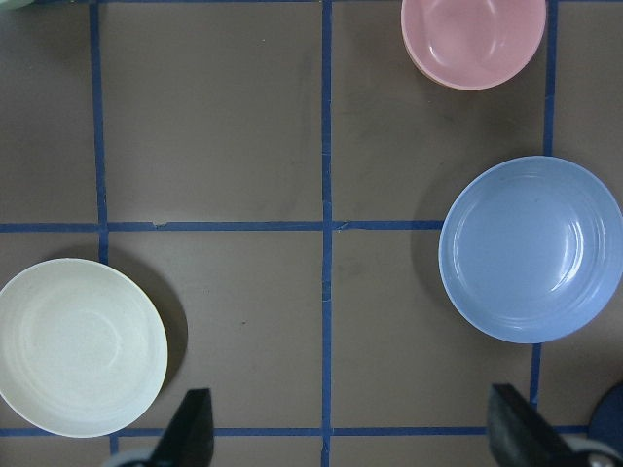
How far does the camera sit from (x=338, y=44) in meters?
0.477

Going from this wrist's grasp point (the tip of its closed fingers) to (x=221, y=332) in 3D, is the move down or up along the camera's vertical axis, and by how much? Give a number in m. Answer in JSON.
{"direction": "down", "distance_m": 0.054}

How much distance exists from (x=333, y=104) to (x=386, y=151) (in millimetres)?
76

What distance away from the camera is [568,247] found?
1.630 ft

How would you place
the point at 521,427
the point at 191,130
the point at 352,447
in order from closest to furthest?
the point at 521,427 < the point at 191,130 < the point at 352,447

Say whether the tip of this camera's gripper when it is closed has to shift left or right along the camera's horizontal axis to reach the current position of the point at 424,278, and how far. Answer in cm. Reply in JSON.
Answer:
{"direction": "right", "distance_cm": 11.2}

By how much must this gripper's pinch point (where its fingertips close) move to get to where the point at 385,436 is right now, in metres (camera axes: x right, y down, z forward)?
(0.072, 0.178, 0.365)

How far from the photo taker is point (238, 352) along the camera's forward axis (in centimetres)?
51.4

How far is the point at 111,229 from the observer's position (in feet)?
1.639

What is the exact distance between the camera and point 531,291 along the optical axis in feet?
1.646

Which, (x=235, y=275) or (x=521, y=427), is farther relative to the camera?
(x=235, y=275)

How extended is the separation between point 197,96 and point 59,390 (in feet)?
1.198

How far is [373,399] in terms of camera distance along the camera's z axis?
1.707ft

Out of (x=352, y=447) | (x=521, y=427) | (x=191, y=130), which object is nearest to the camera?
(x=521, y=427)

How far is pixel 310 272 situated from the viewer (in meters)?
0.504

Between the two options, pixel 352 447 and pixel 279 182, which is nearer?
pixel 279 182

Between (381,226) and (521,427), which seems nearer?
(521,427)

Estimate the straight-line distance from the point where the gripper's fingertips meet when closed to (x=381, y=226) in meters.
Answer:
0.351

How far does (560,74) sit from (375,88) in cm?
19.8

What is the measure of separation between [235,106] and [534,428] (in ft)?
1.428

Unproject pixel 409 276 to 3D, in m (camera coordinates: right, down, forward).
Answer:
(0.107, 0.048, 0.505)

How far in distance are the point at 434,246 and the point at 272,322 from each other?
200 mm

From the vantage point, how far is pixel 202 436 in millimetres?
135

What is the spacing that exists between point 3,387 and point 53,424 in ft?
0.221

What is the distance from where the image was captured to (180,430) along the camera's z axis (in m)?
0.119

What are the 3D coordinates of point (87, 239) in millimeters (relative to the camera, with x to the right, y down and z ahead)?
(-251, 7, 501)

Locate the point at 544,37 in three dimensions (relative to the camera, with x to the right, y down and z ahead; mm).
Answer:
(244, -207, 476)
